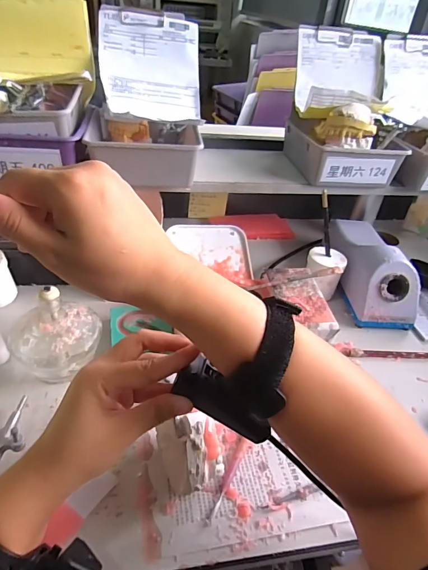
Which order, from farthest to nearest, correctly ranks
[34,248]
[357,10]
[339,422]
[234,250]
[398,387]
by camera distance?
[357,10] > [234,250] > [398,387] > [339,422] > [34,248]

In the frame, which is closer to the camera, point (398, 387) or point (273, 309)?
point (273, 309)

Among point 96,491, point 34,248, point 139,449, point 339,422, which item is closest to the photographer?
point 34,248

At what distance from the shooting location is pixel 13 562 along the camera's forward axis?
9.33 inches

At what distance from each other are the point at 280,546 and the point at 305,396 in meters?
0.172

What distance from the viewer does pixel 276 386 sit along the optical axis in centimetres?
22.8

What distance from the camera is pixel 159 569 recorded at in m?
0.293

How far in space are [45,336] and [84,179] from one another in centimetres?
24.2

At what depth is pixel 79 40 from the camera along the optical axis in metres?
0.558

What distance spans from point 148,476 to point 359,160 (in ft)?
1.678

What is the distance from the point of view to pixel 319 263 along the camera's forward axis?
54.8 centimetres

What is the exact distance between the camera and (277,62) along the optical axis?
846mm

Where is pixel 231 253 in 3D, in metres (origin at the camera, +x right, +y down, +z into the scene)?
(0.026, -0.047, 0.567)

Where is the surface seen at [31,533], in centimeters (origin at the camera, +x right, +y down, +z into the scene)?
(-12.2, 16.7, 25.1)

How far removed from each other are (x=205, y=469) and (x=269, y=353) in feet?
0.497

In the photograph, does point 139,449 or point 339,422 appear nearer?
point 339,422

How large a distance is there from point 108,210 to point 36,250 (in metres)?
0.044

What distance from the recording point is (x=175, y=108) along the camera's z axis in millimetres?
565

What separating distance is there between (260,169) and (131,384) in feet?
1.501

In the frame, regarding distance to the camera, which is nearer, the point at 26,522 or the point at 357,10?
the point at 26,522

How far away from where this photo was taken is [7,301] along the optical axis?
0.509 metres

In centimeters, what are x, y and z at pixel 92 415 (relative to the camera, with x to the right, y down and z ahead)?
(-8.2, 8.8, 25.2)

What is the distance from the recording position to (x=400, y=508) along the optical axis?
22.8 cm
